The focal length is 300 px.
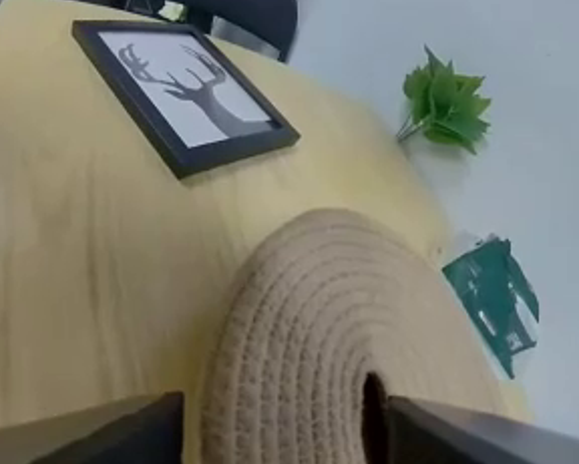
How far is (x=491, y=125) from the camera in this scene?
0.439 m

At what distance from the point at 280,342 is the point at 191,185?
0.153m

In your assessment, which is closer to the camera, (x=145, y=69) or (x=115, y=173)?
(x=115, y=173)

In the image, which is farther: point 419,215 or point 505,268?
point 419,215

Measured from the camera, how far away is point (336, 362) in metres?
0.112

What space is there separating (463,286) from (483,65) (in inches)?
15.69

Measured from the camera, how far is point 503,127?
0.424 meters

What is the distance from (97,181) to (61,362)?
0.374 feet

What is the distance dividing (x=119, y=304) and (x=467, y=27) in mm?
663

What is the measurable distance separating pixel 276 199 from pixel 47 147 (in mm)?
180

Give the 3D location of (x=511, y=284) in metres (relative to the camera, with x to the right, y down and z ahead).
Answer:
(0.274, 0.061, 0.327)

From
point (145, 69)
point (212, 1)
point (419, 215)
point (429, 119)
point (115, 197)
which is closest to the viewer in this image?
point (115, 197)

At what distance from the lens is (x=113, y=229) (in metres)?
0.166

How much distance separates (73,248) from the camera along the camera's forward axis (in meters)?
0.147

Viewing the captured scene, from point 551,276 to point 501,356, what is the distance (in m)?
0.172

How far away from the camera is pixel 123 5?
621mm

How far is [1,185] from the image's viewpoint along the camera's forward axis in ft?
0.449

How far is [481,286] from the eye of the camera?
306mm

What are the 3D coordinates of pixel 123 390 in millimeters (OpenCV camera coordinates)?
(-80, 76, 124)

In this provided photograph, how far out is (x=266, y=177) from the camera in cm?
27.2

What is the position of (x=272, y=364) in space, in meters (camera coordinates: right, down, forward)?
(-0.006, 0.048, 0.103)

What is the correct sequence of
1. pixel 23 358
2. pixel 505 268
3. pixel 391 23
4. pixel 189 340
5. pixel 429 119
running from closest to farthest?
pixel 23 358 → pixel 189 340 → pixel 505 268 → pixel 429 119 → pixel 391 23

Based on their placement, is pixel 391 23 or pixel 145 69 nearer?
pixel 145 69
